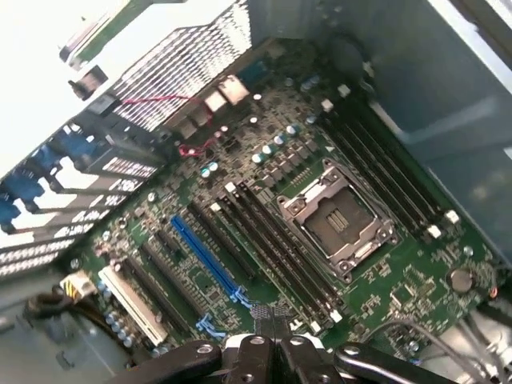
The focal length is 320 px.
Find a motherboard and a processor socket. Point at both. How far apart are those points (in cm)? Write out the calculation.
Motherboard: at (292, 204), depth ~ 29.1 cm
Processor socket: at (340, 218), depth ~ 29.4 cm
Gap in the image plane ~ 4.7 cm
Depth gap = 29.4 - 29.1 = 0.3 cm
Straight-line distance = sqrt(gap in the image plane**2 + depth gap**2) = sqrt(4.7**2 + 0.3**2) = 4.7 cm
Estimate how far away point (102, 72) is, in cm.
15.3
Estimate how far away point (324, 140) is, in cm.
29.7
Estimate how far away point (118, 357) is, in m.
0.291
